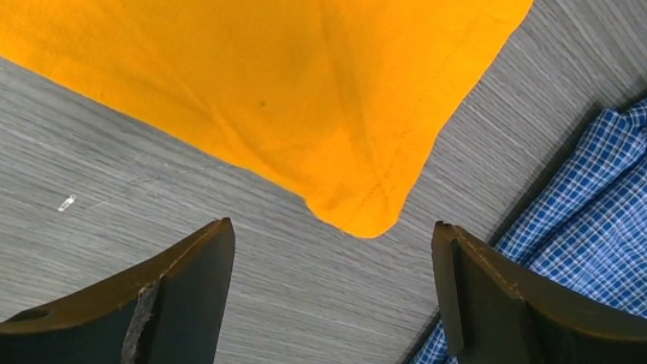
<question>how far is the orange cloth located at column 302, row 31 in front of gripper along the direction its pointing</question>
<answer>8.0 centimetres</answer>
<question>how far is the blue checked cloth located at column 625, row 228 in front of gripper along the direction its pointing</question>
<answer>6.2 centimetres</answer>
<question>I'm aiming for the orange cloth located at column 302, row 31: left or right from here?</question>
<answer>left</answer>
